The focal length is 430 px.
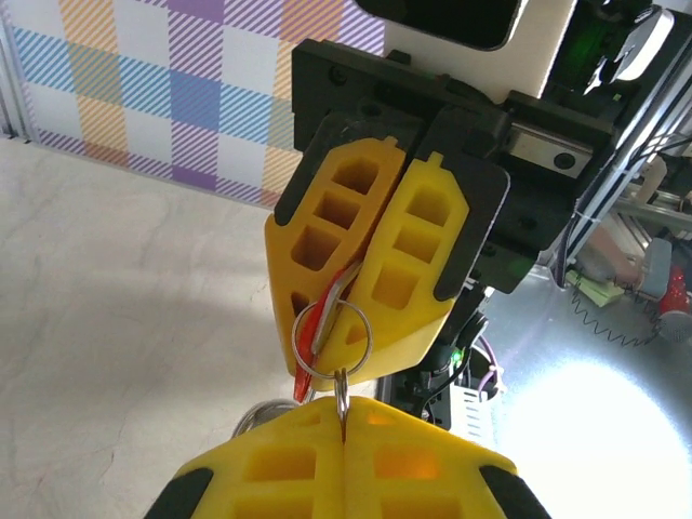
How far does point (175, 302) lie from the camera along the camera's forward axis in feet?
1.76

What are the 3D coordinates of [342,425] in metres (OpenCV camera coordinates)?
(0.000, 0.030, 0.077)

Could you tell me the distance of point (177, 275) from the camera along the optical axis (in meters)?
0.57

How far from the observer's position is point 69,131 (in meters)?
0.80

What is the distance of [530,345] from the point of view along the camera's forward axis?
616 millimetres

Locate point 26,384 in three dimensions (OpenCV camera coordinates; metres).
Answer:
(-0.310, 0.122, 0.416)

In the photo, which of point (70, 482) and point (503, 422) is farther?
point (503, 422)

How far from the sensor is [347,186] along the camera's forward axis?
4.71 inches

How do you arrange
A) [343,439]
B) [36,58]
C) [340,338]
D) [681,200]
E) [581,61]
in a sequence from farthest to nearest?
[681,200] > [36,58] > [581,61] > [340,338] > [343,439]

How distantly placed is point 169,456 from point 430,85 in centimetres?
40.2

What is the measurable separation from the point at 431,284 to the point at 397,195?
0.03 m

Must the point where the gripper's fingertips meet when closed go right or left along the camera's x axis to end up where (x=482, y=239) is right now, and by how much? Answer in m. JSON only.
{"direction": "right", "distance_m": 0.035}

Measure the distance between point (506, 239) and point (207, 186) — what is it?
75.4cm

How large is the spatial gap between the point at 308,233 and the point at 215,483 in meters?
0.07

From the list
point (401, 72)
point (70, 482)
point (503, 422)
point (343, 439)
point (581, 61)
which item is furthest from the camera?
point (503, 422)

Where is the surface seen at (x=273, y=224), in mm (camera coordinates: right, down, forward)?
(-17, -10, 111)

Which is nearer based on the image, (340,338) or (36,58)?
(340,338)

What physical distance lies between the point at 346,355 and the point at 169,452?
0.37 metres

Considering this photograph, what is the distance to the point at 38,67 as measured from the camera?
0.73 meters

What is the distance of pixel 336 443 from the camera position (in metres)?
0.07

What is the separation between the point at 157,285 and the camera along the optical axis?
0.55 meters

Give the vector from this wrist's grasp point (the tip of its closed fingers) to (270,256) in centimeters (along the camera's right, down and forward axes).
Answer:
(-1.8, -3.6, 1.6)

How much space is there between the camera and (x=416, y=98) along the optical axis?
0.13 m

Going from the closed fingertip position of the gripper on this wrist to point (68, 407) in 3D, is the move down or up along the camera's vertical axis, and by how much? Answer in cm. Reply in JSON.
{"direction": "down", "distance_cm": 10.7}

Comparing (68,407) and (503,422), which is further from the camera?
(503,422)

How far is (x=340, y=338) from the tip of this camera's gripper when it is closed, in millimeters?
19

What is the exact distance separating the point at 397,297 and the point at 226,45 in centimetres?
67.9
